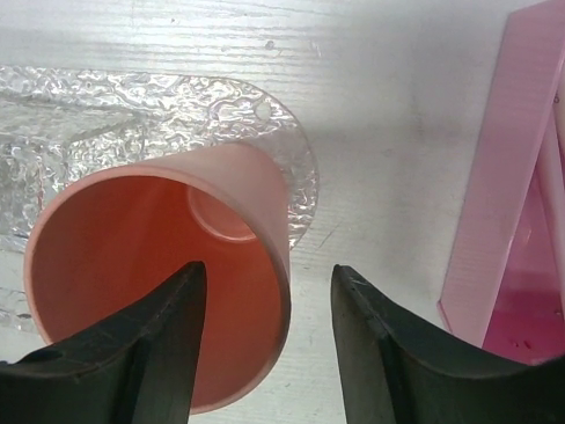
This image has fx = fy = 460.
The spot at pixel (232, 188) lies at a distance from the pink bin seen at (510, 172) of about twelve centimetres.
Of the pink bin seen at (510, 172) and the spot at pixel (255, 401), the lower depth value goes to the pink bin seen at (510, 172).
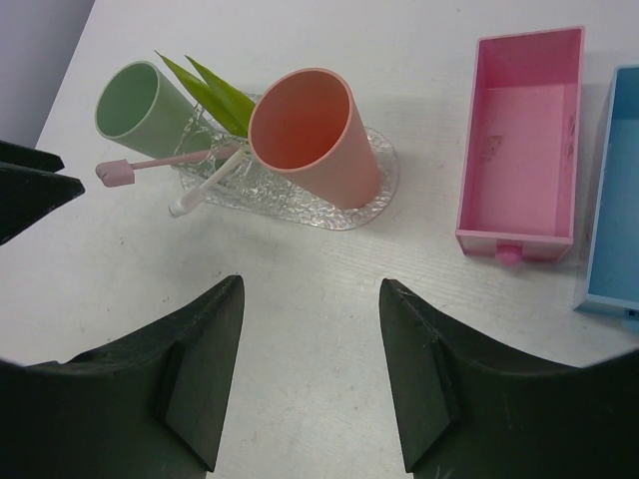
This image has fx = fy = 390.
The blue bin seen at (614, 199) lies at a distance from the pink bin seen at (519, 140) of about nine centimetres.
Of the spot at pixel (137, 301) and the pink bin seen at (519, 140), the lower depth value goes to the pink bin seen at (519, 140).
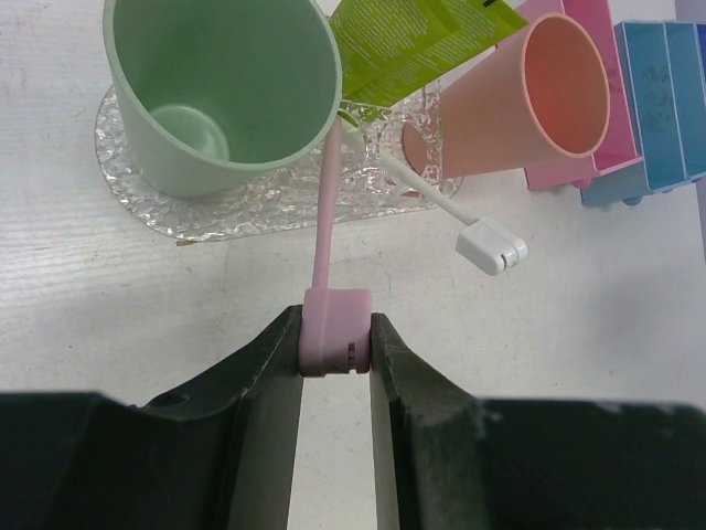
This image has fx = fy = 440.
The green cup seen at (221, 88) lies at a distance from the slim pink toothbrush seen at (324, 210) of about twelve centimetres.
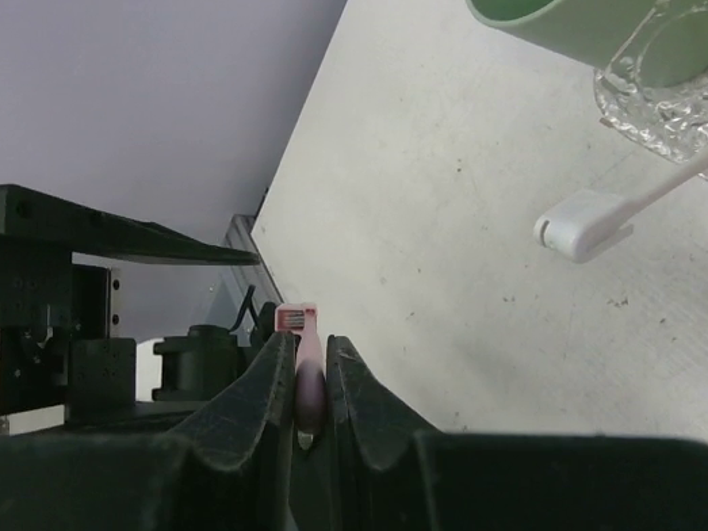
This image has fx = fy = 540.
The white toothbrush seen at (594, 221) lies at a distance from the spot at pixel (469, 298) of about twenty-four centimetres.
